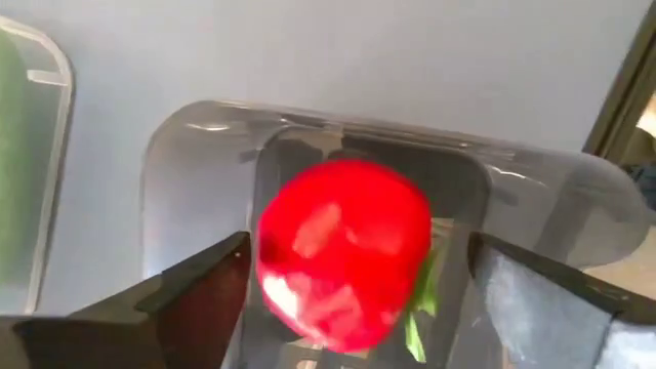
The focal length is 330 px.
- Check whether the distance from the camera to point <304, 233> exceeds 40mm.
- Yes.
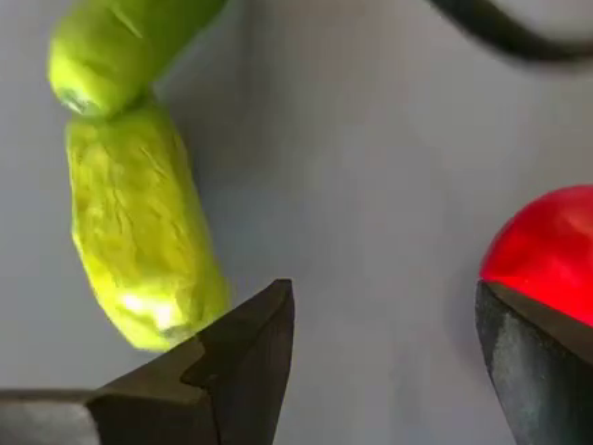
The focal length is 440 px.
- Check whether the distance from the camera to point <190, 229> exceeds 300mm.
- No.
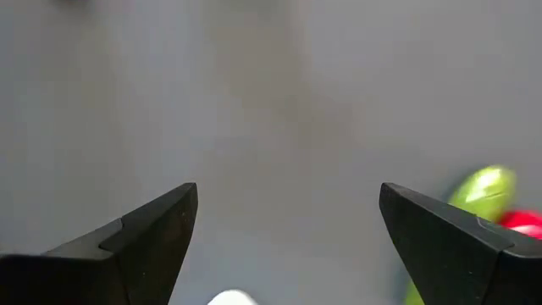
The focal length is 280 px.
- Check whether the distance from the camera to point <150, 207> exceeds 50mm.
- Yes.
